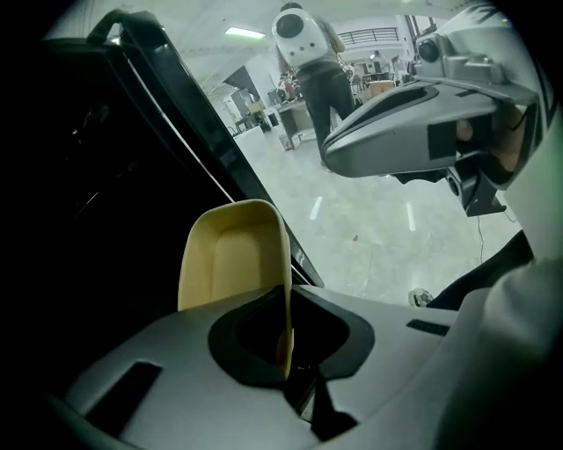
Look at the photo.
Report the depth value at the surface at column 319, row 173. No need to be exact. Reply in plain English.
Answer:
In camera coordinates, the surface at column 319, row 173 has a depth of 1.4 m.
how about the surface at column 374, row 199, is it farther than 0.6 m from the camera
(yes/no)
Answer:
Yes
Between the surface at column 319, row 173 and the surface at column 257, row 167, what's the distance? No need to be exact. Reply in plain English.
Answer:
As the crow flies, the surface at column 319, row 173 to the surface at column 257, row 167 is 1.3 m.
Looking at this photo, what's the depth of the surface at column 390, row 301? No need to be exact. Reply in plain English.
Answer:
The distance from the camera to the surface at column 390, row 301 is 0.5 m.
Estimate how far from the lens the surface at column 257, row 167 is. No need to be exact. Reply in plain English.
Answer:
The surface at column 257, row 167 appears at a camera distance of 2.3 m.
Give me the depth of the surface at column 288, row 127. No need to be exact. Reply in plain English.
Answer:
The surface at column 288, row 127 appears at a camera distance of 2.0 m.
What's the range from the camera to the surface at column 312, row 142? No need to be exact. Reply in plain English.
Answer:
From the viewpoint of this photo, the surface at column 312, row 142 is 2.1 m away.
